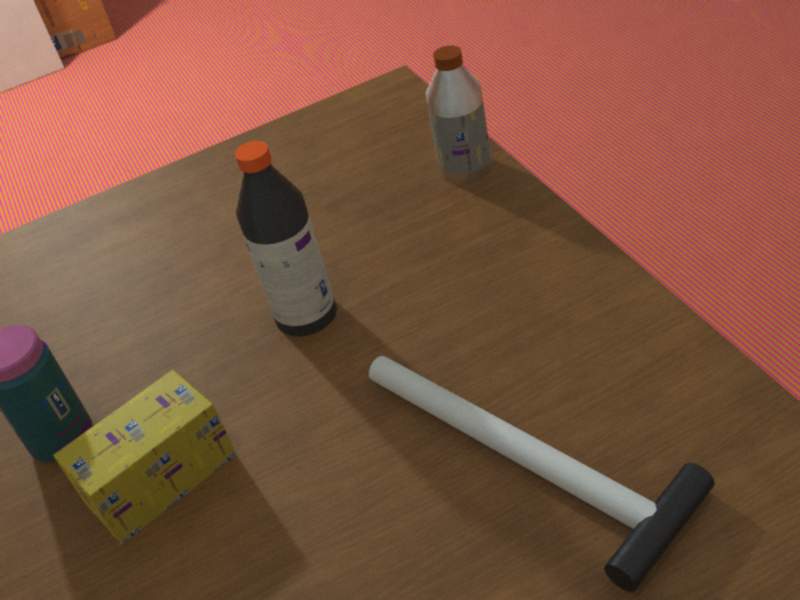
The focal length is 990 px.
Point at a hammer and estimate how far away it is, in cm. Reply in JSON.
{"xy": [566, 474], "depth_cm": 77.4}
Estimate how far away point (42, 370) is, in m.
0.852
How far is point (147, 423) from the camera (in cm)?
83.0
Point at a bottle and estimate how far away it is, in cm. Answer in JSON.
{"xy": [458, 119], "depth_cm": 105.5}
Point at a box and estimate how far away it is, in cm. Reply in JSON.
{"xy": [146, 455], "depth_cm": 80.6}
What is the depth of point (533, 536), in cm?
76.6
